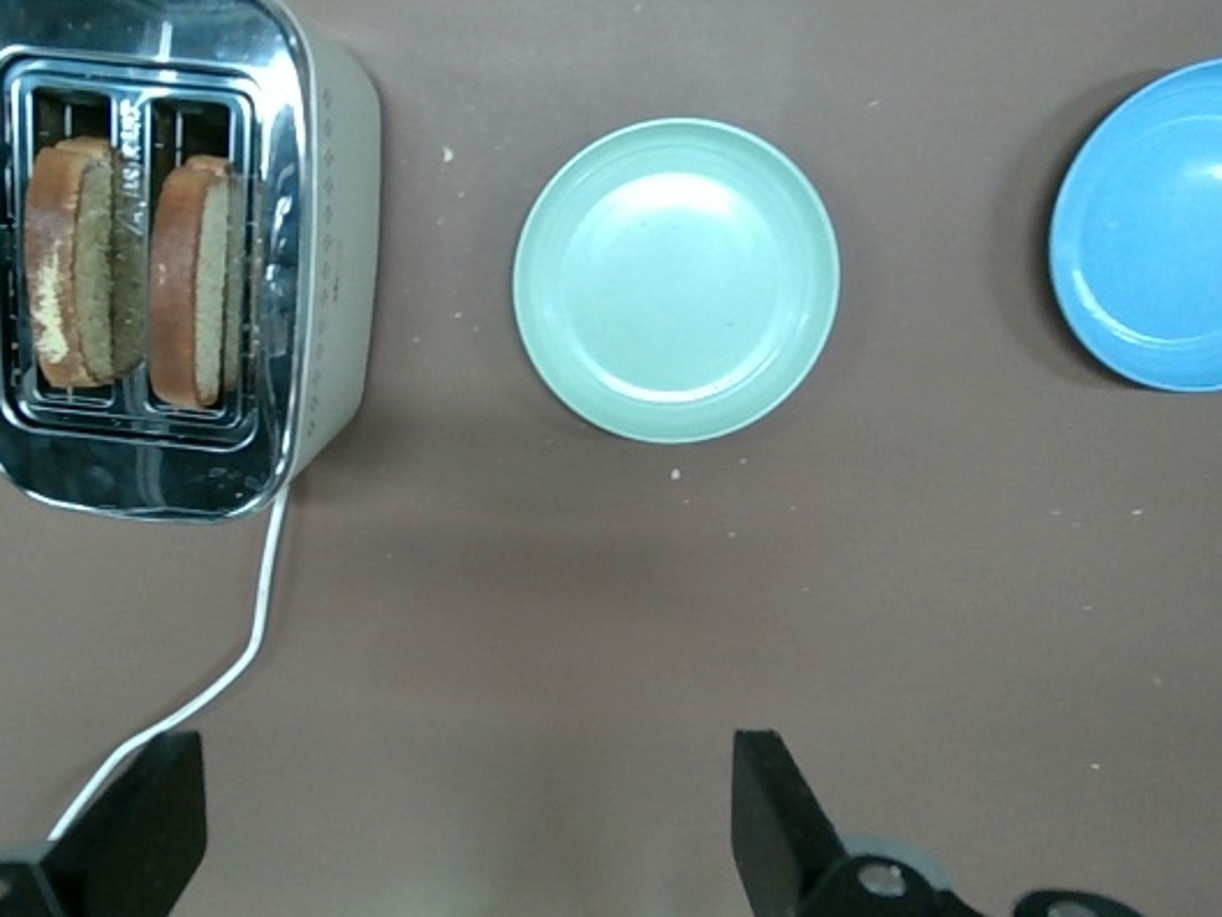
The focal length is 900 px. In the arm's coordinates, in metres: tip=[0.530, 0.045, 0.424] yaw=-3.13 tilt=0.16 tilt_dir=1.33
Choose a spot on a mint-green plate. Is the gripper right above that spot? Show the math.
Mint-green plate: pixel (676, 260)
Going straight down, the gripper lands at: (536, 354)
Offset right in the image ≈ 0.089 m
Offset up in the image ≈ 0.056 m
Image right, in the arm's axes = (cos(yaw), sin(yaw)) = (cos(-3.13), sin(-3.13)) = (-1.000, -0.012)
Image up, in the arm's axes = (-sin(yaw), cos(yaw)) = (0.012, -1.000)
Move = offset right × image right + offset up × image up = 0.089 × (-1.000, -0.012) + 0.056 × (0.012, -1.000) = (-0.088, -0.057) m
Goal = tip + move = (0.530, 0.045) + (-0.088, -0.057) = (0.442, -0.012) m
Length of the move = √((-0.088)² + (-0.057)²) = 0.105 m
Lined up (within 0.02 m)? 0.105 ≥ 0.02, so no
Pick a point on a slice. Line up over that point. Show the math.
Slice: pixel (193, 232)
Going straight down, the gripper lands at: (536, 354)
Offset right in the image ≈ -0.130 m
Offset up in the image ≈ 0.087 m
Image right, in the arm's axes = (cos(yaw), sin(yaw)) = (cos(-3.13), sin(-3.13)) = (-1.000, -0.012)
Image up, in the arm's axes = (-sin(yaw), cos(yaw)) = (0.012, -1.000)
Move = offset right × image right + offset up × image up = -0.130 × (-1.000, -0.012) + 0.087 × (0.012, -1.000) = (0.131, -0.085) m
Goal = tip + move = (0.530, 0.045) + (0.131, -0.085) = (0.661, -0.040) m
Length of the move = √(0.131² + (-0.085)²) = 0.156 m
Lined up already (within 0.02 m)? 0.156 ≥ 0.02, so no
